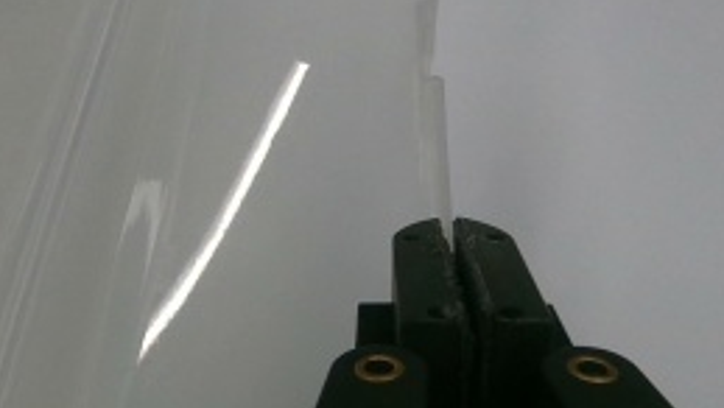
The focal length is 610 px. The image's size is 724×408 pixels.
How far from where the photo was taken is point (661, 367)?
0.145 metres

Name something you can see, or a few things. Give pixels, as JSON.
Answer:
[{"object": "clear plastic case", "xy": [225, 146]}]

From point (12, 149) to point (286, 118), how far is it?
106mm

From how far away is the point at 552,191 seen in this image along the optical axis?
0.178m

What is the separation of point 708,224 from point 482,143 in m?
0.069

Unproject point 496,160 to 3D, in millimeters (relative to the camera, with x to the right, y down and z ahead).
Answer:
(42, -13, 187)

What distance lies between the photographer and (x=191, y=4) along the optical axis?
254mm

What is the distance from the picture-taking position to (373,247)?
0.603 ft

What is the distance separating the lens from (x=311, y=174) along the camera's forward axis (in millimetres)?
200

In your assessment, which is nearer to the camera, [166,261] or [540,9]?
[166,261]

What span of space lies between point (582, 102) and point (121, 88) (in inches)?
6.64

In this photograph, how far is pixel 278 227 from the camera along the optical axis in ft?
0.631

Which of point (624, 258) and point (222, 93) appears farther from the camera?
point (222, 93)

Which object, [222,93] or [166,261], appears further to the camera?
[222,93]

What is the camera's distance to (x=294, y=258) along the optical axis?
0.186 metres

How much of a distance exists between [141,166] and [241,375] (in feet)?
0.288

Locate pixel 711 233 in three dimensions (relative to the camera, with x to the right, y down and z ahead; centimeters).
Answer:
(9.7, 0.8, 16.2)

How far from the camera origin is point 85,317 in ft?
0.624
